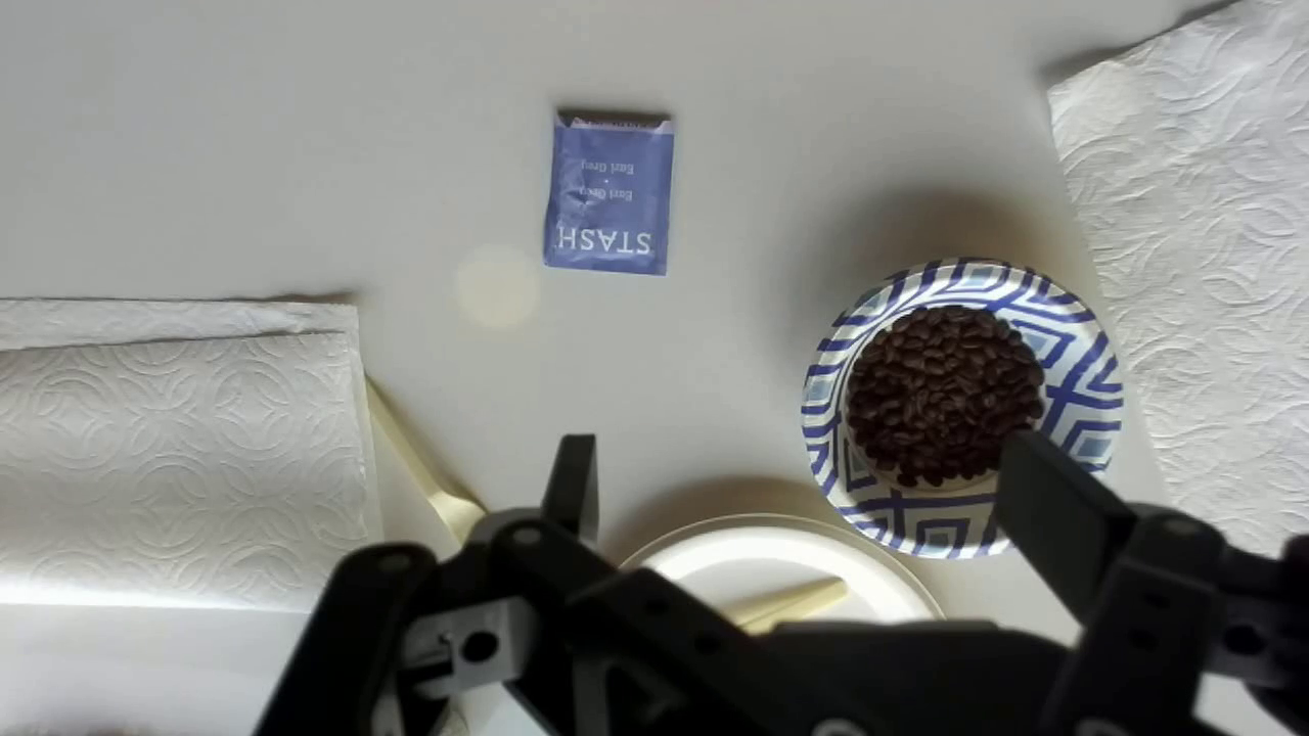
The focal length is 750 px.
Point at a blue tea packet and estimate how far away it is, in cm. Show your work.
Pixel: (611, 193)
Endpoints: (604, 270), (614, 112)
Span in the image = √((614 - 604)² + (270 - 112)²) = 158 px
True span ≈ 8.0 cm
Distance = focal length · true span / span in the image = 750 · 8.0 / 158 = 38.0 cm
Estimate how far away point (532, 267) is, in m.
0.40
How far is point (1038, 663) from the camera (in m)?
0.09
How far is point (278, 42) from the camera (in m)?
0.39
